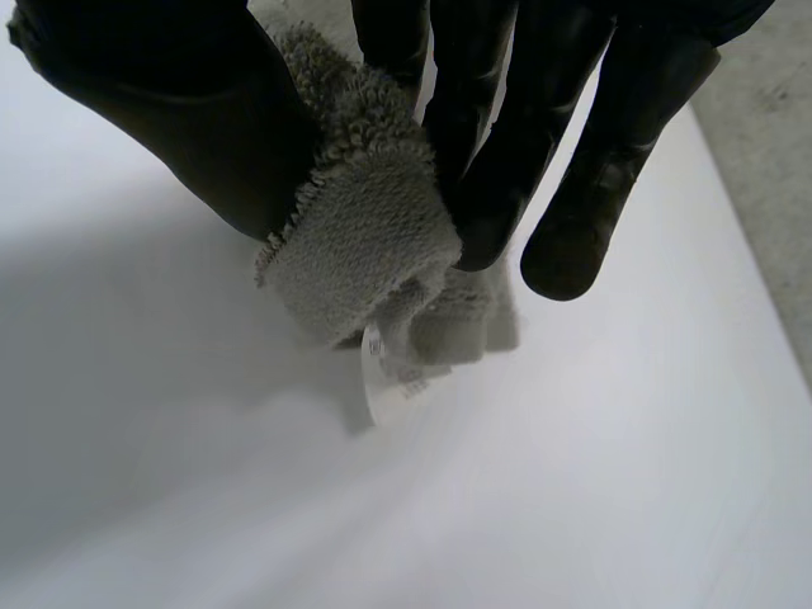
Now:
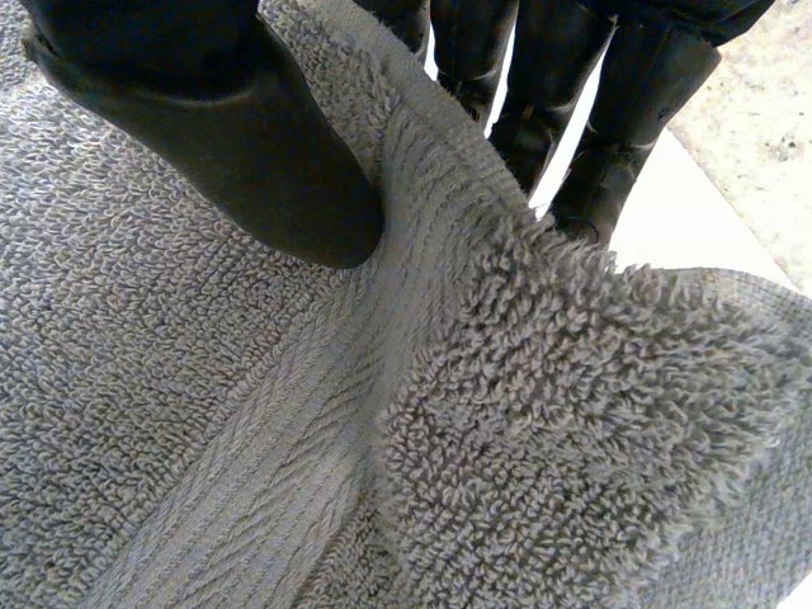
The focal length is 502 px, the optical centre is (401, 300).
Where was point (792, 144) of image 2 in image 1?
[784, 95]
